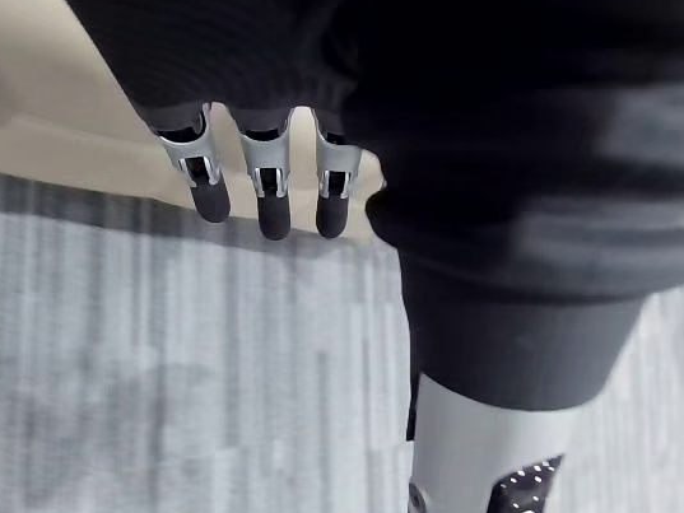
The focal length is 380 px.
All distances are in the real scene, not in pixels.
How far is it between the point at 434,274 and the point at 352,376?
2.353 ft

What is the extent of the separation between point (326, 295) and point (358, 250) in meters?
0.127

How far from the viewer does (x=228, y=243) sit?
0.638 metres

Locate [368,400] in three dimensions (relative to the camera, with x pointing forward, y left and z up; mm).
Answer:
(751, -53, -288)

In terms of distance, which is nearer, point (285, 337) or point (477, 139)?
point (477, 139)

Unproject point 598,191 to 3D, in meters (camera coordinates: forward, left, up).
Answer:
(0.048, -0.032, 0.008)

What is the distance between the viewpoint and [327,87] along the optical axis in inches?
2.66

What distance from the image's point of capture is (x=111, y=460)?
0.485 metres

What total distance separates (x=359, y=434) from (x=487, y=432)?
0.737m

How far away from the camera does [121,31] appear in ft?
0.221

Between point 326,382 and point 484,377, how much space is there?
2.233 feet

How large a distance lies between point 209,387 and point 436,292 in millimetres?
592

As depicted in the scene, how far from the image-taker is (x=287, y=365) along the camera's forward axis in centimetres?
66.2

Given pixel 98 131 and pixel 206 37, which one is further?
pixel 98 131

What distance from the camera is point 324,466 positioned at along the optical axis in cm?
67.3

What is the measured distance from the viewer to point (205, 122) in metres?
0.123

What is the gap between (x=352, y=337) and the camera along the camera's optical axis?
753mm

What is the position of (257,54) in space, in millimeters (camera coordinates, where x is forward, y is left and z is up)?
(66, 14, 33)

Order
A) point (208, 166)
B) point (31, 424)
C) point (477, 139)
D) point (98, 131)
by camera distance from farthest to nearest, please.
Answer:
1. point (31, 424)
2. point (98, 131)
3. point (208, 166)
4. point (477, 139)

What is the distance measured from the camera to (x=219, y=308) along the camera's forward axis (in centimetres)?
60.8

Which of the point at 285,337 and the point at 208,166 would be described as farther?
the point at 285,337

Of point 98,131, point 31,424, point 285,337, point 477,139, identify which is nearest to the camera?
point 477,139

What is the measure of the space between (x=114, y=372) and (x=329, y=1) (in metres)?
0.577
